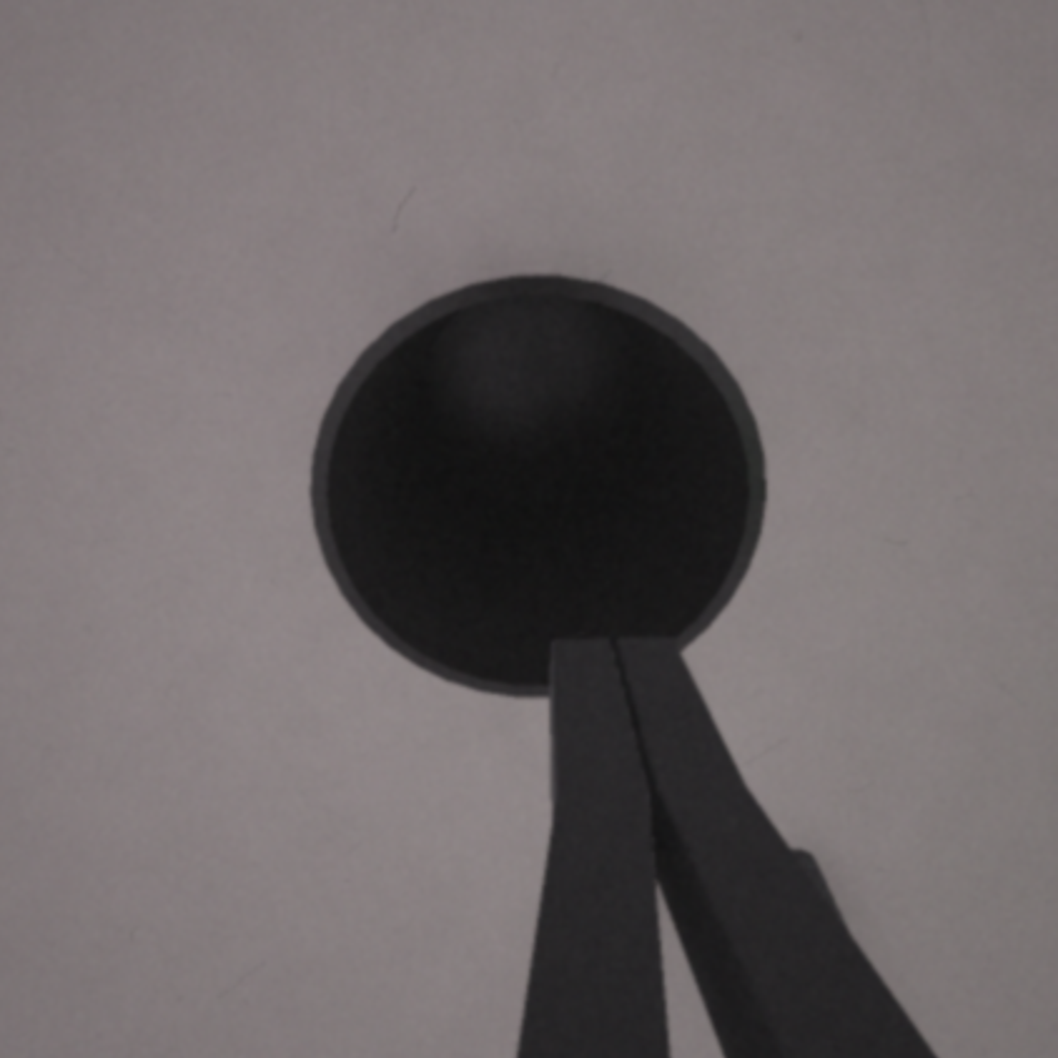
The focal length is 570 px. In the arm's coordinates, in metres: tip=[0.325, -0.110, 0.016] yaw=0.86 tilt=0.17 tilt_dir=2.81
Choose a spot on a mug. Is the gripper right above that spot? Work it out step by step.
Mug: at (535, 480)
Where the gripper would land: (568, 467)
Offset right in the picture ≈ -0.011 m
Offset up in the picture ≈ -0.006 m
Picture right, in the arm's axes = (cos(yaw), sin(yaw)) = (cos(0.86), sin(0.86)) = (0.652, 0.758)
Picture up, in the arm's axes = (-sin(yaw), cos(yaw)) = (-0.758, 0.652)
Move = offset right · picture right + offset up · picture up = -0.011 · (0.652, 0.758) + (-0.006) · (-0.758, 0.652) = (-0.003, -0.012) m
Target = tip + move = (0.325, -0.110) + (-0.003, -0.012) = (0.322, -0.122) m
Length of the move = √((-0.003)² + (-0.012)²) = 0.012 m
Lined up (within 0.02 m)? 0.012 < 0.02, so yes
